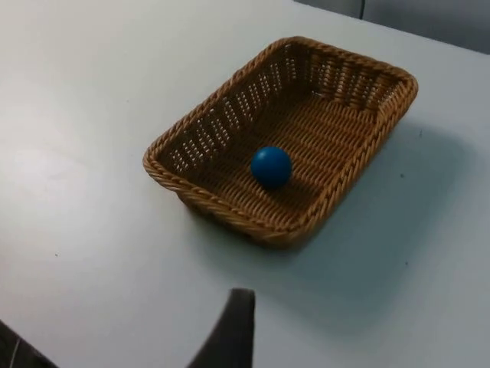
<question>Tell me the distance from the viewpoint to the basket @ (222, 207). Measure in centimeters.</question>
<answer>around 42 cm</answer>
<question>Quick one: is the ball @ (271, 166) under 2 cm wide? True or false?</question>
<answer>false</answer>
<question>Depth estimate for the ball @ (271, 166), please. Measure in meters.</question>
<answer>around 0.48 m</answer>
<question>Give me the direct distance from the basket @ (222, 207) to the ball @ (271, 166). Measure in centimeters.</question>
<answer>around 8 cm</answer>
